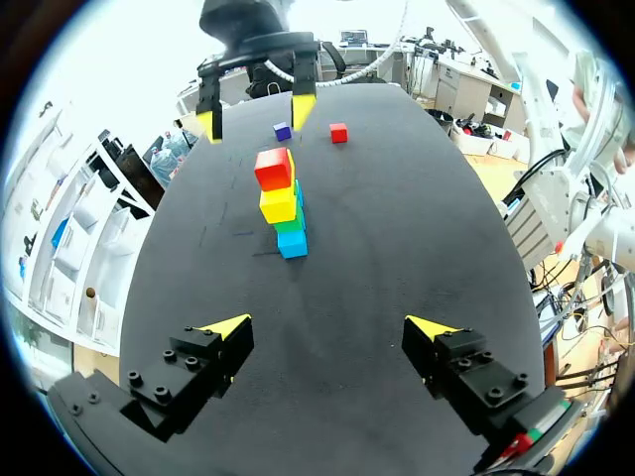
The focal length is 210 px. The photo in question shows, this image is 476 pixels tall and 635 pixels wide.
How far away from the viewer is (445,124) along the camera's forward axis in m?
1.387

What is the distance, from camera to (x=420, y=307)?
0.693ft

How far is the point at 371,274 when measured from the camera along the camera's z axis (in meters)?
0.240

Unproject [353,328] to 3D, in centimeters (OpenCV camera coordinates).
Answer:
(2.9, 9.2, 21.0)

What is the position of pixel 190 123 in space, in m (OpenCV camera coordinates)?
(-1.091, -0.958, 1.212)

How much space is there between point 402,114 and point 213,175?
0.481m

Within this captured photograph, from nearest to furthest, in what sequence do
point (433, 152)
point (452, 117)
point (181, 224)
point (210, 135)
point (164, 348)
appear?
point (210, 135), point (164, 348), point (181, 224), point (433, 152), point (452, 117)

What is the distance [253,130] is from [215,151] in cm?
11.3

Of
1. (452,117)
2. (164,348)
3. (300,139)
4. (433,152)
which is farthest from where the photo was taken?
(452,117)

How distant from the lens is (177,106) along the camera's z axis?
1.780 metres

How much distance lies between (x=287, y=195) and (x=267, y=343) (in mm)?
162

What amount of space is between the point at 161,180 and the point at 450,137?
9.128ft

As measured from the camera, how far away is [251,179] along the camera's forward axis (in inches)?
14.00

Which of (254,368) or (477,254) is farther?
(477,254)

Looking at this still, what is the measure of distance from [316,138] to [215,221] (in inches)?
10.37

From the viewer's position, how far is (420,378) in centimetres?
17.0

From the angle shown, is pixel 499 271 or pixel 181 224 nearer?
pixel 499 271

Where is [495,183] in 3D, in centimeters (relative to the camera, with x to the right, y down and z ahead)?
(143.2, -49.8, 129.4)

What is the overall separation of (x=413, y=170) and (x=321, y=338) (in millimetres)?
301

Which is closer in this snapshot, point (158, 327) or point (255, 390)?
point (255, 390)

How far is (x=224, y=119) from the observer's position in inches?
22.47

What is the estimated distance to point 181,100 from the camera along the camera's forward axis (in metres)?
1.801

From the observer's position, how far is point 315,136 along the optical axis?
410mm
